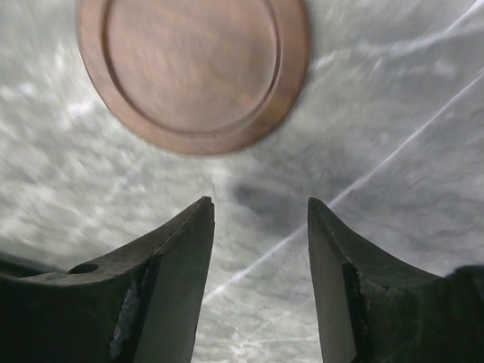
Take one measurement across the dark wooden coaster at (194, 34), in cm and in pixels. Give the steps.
Actual span ~ 9.3 cm
Opposite edges: (81, 51), (309, 51)
Span in the image = 309 - 81 = 228 px
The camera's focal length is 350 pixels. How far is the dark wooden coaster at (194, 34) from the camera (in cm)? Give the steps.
Distance from the camera = focal length * actual span / span in the image = 350 * 9.3 / 228 = 14.3 cm
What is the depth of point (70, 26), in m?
0.141
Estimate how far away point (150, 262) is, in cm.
8.1
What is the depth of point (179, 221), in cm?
11.3
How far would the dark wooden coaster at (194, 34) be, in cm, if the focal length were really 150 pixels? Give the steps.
Distance from the camera = focal length * actual span / span in the image = 150 * 9.3 / 228 = 6.1 cm
